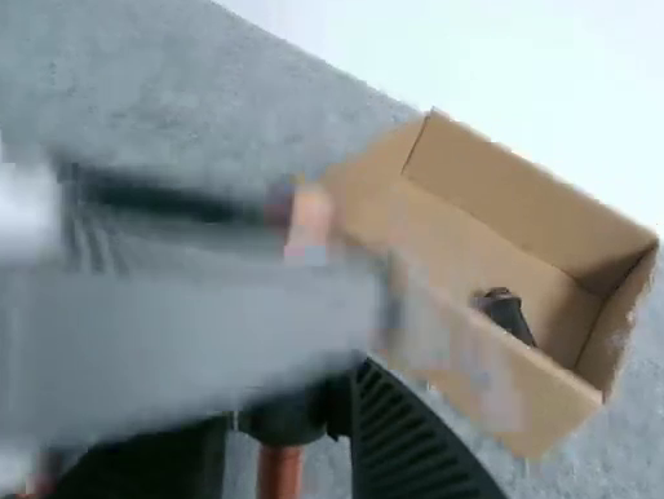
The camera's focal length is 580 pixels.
### Tell me the distance between the camera and the orange rod at (277, 498). Reply in plain English.
Close to 122 millimeters.

### Tell me the distance between the camera and pixel (654, 445). Reply in plain English.
Close to 278 millimeters.

### Tell me the distance between the camera and pixel (565, 114). Reply in plain English.
Close to 429 millimeters.

